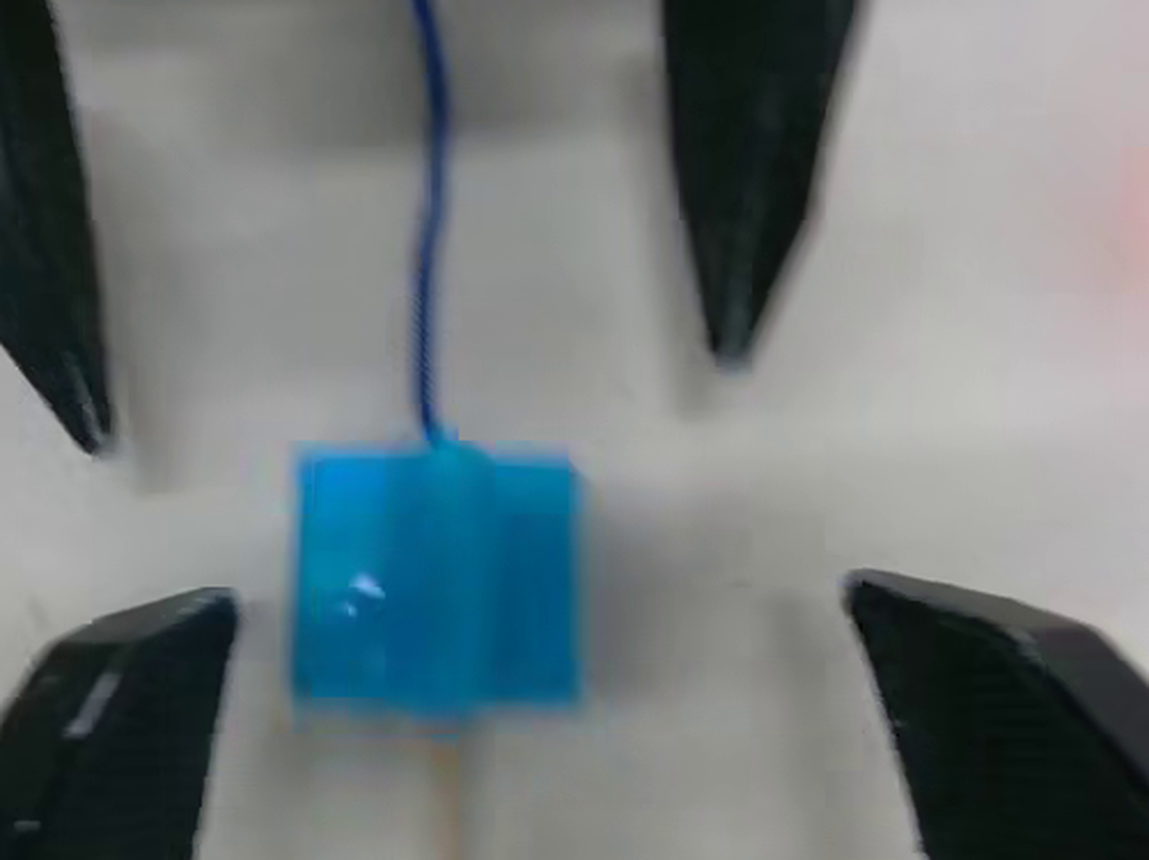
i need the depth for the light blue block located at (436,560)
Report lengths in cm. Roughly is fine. 10 cm or so.
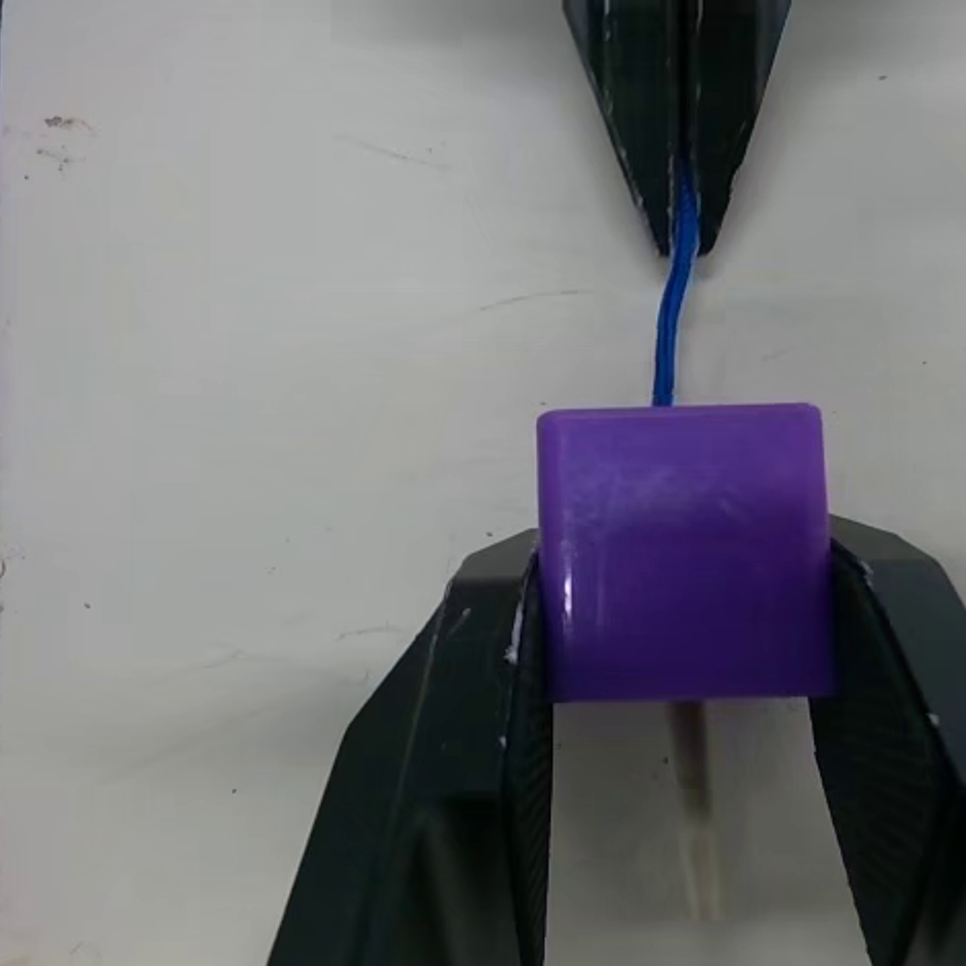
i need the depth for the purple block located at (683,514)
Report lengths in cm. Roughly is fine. 8 cm or so.
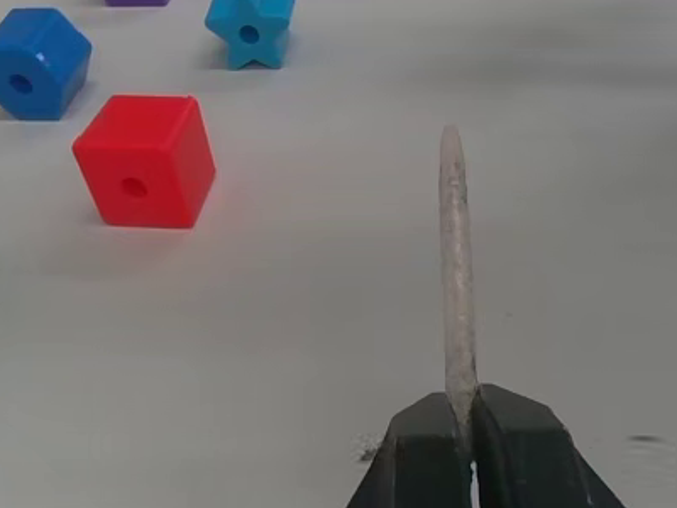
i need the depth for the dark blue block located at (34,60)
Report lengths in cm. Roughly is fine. 23 cm or so.
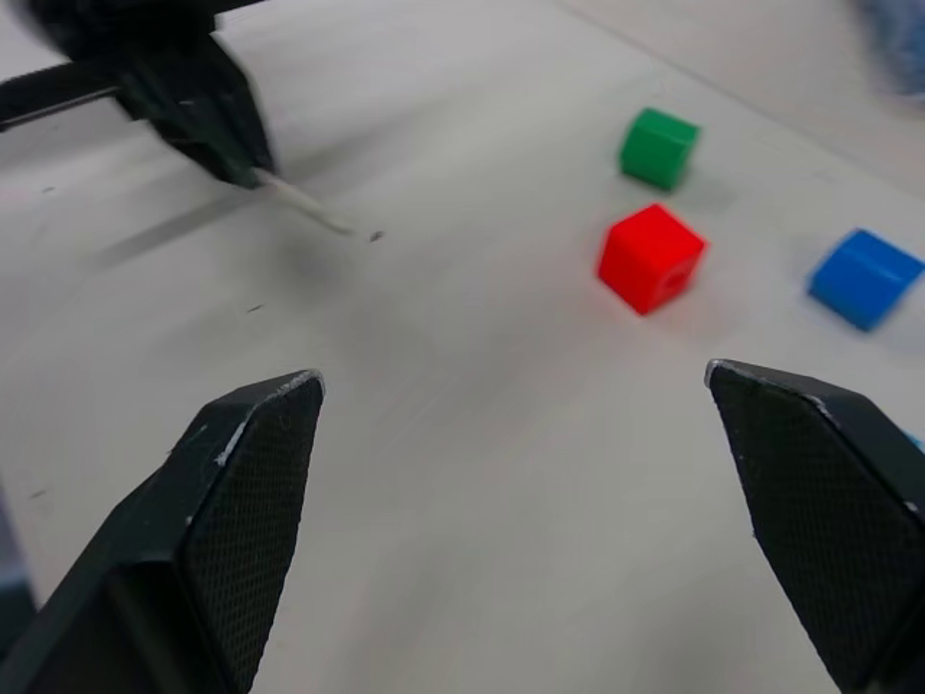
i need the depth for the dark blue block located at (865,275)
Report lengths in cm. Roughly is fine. 22 cm or so.
